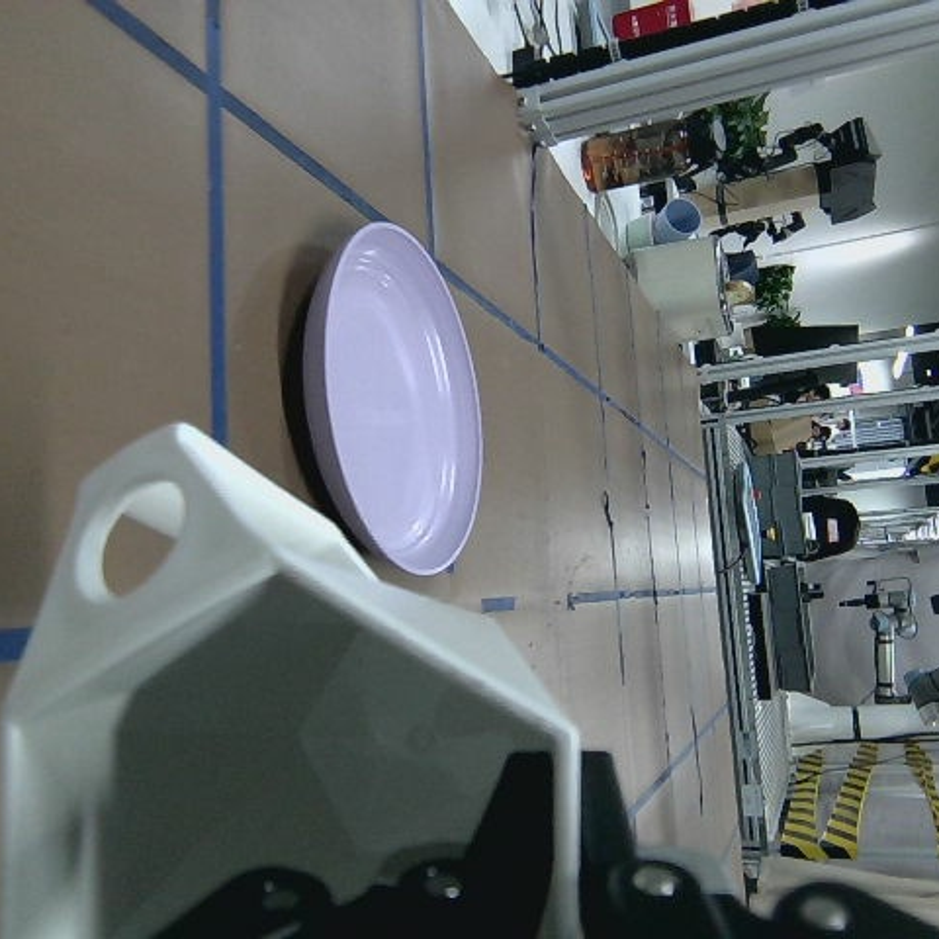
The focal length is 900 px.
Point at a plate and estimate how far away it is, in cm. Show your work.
Location: (388, 360)
Endpoints: (366, 227), (416, 571)
Size in pixels = √((416 − 366)² + (571 − 227)²) = 348 px
Actual size ≈ 18.8 cm
Depth = focal length × actual size ÷ size in pixels = 900 × 18.8 ÷ 348 = 48.6 cm
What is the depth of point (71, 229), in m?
0.32
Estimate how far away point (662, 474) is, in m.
1.42
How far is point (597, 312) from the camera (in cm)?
110.5
